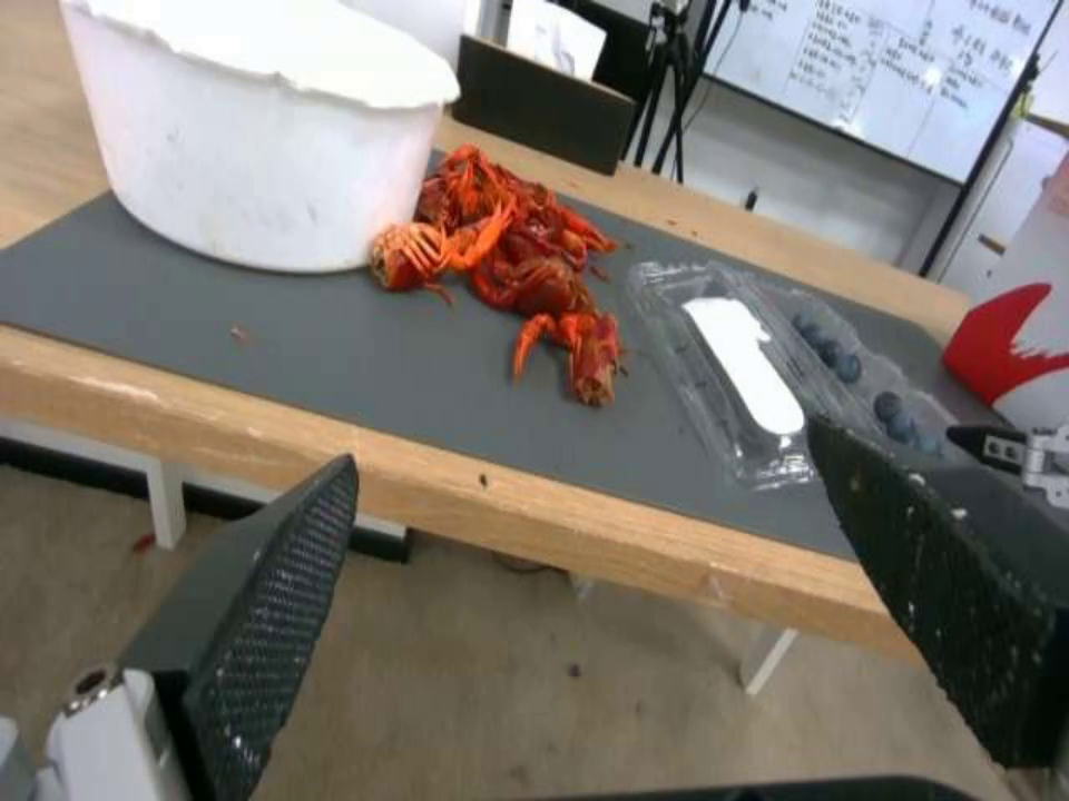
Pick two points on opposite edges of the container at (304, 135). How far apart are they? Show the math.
True span ≈ 18.3 cm
Edge pixels: (97, 135), (433, 135)
Apparent span = 433 - 97 = 336 px
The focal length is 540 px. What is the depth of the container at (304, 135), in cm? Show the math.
Distance = focal length · true span / apparent span = 540 · 18.3 / 336 = 29.4 cm
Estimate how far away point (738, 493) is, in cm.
30.3
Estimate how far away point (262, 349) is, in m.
0.27
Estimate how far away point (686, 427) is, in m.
0.34
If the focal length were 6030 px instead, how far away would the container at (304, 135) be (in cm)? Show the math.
Distance = focal length · true span / apparent span = 6030 · 18.3 / 336 = 328.4 cm
